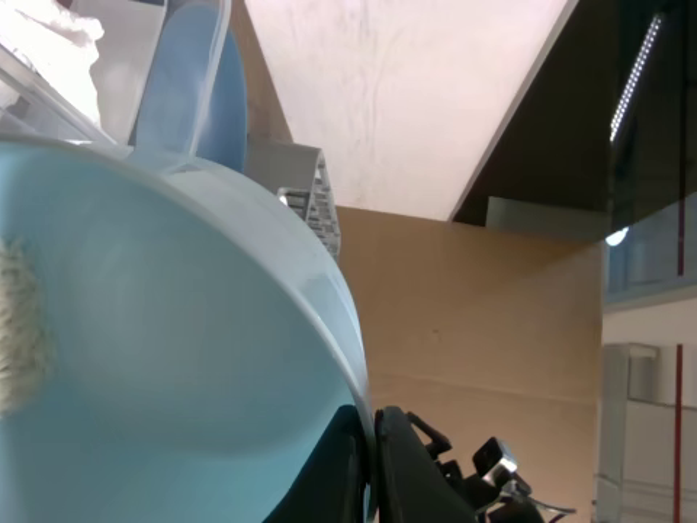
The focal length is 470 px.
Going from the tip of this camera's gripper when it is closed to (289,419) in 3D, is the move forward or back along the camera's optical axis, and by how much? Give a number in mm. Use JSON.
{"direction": "forward", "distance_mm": 39}

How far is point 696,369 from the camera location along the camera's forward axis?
2.157 m

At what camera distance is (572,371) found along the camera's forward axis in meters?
1.143

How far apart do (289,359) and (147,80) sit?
0.196 meters

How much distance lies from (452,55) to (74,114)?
49.1 centimetres

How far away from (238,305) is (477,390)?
1.119 metres

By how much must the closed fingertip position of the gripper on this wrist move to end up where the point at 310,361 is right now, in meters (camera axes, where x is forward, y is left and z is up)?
(0.030, 0.012, 0.007)

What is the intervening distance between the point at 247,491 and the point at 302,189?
512 millimetres

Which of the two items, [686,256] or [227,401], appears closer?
[227,401]

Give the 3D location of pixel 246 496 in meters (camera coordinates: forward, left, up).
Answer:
(0.132, 0.029, -0.066)

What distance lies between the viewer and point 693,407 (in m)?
2.232

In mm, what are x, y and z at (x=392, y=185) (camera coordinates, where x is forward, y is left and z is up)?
(1053, -99, 170)

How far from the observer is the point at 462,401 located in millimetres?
1141

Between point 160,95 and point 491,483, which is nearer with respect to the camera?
point 160,95

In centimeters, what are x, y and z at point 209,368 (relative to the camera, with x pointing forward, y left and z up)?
(13.5, 3.9, -3.0)

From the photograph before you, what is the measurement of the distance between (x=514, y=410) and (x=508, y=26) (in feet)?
2.943

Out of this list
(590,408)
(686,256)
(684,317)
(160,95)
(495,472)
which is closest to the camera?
(160,95)

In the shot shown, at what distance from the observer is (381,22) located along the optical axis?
55.8 cm

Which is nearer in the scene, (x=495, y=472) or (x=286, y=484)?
(x=286, y=484)

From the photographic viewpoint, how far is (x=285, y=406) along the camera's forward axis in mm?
134

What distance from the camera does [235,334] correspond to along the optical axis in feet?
0.422

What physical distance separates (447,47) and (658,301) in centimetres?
194.2

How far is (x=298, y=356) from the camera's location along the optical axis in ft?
0.414

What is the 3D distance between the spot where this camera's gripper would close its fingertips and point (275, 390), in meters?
0.044

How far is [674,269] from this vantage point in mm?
1951

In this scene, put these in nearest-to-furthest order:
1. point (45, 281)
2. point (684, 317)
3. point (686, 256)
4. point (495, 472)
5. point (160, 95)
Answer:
1. point (45, 281)
2. point (160, 95)
3. point (495, 472)
4. point (686, 256)
5. point (684, 317)

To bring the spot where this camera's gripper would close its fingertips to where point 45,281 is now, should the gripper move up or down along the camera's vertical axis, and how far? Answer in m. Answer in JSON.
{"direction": "up", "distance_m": 0.029}
